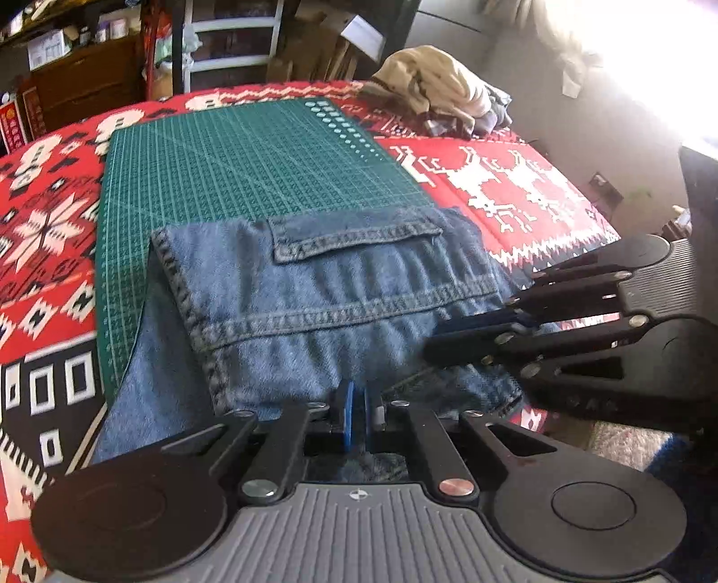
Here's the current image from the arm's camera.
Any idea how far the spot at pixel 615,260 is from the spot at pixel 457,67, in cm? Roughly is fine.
40 centimetres
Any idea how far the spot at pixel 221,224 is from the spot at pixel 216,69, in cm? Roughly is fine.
160 centimetres
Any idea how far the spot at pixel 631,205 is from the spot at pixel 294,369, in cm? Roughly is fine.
156 centimetres
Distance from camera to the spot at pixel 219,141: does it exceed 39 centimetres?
No
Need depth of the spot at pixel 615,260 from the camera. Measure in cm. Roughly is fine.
14 centimetres
